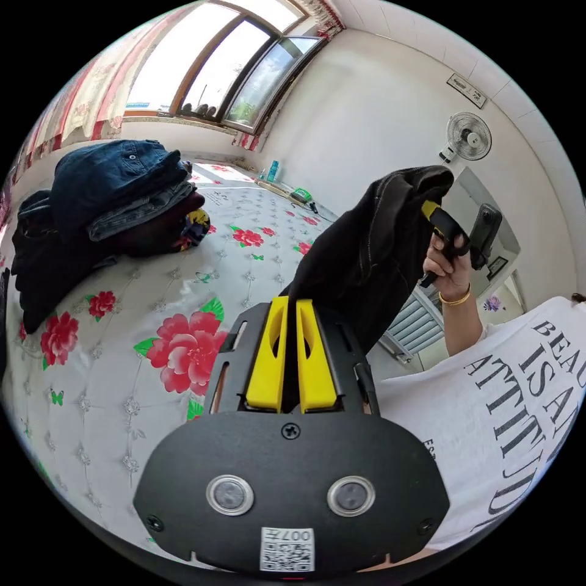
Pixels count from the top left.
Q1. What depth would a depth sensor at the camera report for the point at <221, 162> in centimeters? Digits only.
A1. 138

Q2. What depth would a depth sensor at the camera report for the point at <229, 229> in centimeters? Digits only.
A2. 65

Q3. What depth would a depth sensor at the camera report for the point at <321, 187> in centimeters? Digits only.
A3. 148

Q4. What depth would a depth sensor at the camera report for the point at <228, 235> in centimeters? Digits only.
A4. 63

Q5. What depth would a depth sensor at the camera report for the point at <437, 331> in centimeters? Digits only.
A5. 155

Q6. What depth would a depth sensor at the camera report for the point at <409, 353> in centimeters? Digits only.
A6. 190

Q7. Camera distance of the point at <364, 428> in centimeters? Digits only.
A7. 5

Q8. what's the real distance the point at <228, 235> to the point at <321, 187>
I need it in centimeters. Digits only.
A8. 131

